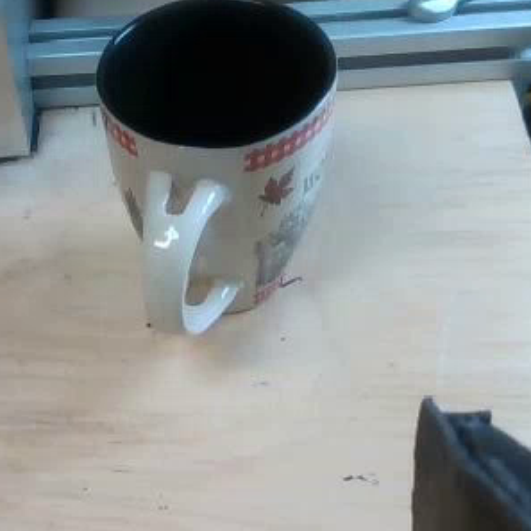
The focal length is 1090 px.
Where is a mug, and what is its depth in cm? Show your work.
Position in the image: (292, 211)
Opposite edges: (117, 183), (331, 134)
Apparent size = √((331 − 117)² + (183 − 134)²) = 220 px
Physical size ≈ 7.5 cm
Distance from the camera = focal length × physical size ÷ apparent size = 1090 × 7.5 ÷ 220 = 37.2 cm
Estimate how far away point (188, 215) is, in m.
0.354
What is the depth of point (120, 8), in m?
0.567
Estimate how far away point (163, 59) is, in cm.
39.5
